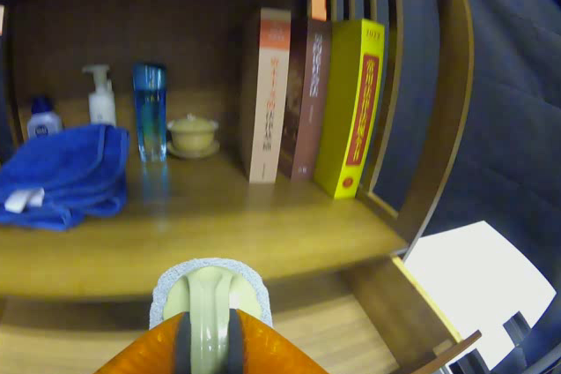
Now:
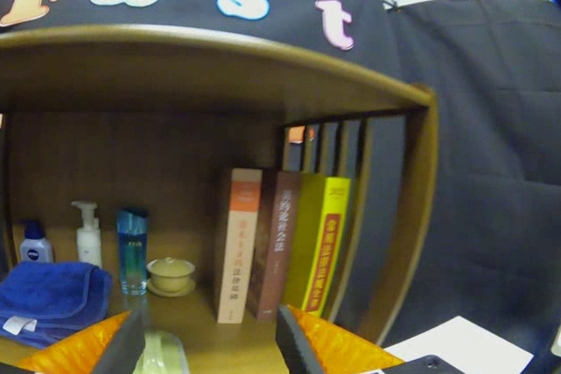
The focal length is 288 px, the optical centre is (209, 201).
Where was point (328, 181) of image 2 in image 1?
[363, 23]
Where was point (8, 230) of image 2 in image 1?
[14, 114]
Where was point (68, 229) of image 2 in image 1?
[78, 100]
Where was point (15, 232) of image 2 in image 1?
[21, 114]
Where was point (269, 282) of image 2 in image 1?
[303, 133]
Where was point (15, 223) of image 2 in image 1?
[21, 105]
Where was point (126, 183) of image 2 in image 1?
[139, 45]
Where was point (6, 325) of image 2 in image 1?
[8, 204]
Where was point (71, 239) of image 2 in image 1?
[83, 108]
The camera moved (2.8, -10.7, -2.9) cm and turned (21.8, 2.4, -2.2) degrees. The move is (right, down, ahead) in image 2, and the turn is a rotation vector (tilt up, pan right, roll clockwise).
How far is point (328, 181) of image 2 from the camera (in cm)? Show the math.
Same point in image 1: (363, 23)
Lens distortion: too large to triangulate
Estimated depth ≈ 38.5 cm
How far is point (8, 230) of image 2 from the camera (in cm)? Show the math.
Same point in image 1: (14, 114)
Lens distortion: too large to triangulate
Estimated depth ≈ 51.3 cm
